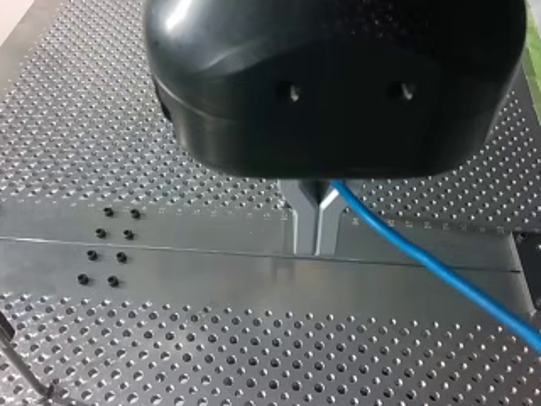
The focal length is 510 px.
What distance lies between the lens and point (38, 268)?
529 millimetres

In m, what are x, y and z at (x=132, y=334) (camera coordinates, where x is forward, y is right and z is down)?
(0.479, -0.129, 0.123)

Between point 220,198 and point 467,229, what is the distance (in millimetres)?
279

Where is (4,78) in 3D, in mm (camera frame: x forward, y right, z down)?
(746, -379, -177)

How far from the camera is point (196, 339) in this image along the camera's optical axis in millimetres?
476

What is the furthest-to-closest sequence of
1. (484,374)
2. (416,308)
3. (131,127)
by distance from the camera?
(131,127)
(416,308)
(484,374)

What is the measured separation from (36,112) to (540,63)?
2.401 feet

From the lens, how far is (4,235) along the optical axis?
555 millimetres

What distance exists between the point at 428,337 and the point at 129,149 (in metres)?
0.42

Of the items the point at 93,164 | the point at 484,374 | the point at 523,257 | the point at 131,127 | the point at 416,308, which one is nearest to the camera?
the point at 484,374

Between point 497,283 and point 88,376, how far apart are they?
404mm

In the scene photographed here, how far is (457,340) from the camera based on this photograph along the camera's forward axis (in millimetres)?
476

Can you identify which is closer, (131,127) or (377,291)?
(377,291)

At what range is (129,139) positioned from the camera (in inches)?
26.10

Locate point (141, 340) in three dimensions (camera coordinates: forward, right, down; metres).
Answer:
(0.475, -0.120, 0.128)

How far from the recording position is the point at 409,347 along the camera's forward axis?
0.47 meters

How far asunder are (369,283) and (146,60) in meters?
0.49

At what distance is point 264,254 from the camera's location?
54.2cm

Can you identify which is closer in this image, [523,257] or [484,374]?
[484,374]

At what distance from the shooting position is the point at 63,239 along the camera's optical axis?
554 mm

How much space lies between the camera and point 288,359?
0.46 m

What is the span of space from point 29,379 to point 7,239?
192 millimetres

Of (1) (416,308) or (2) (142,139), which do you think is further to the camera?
(2) (142,139)
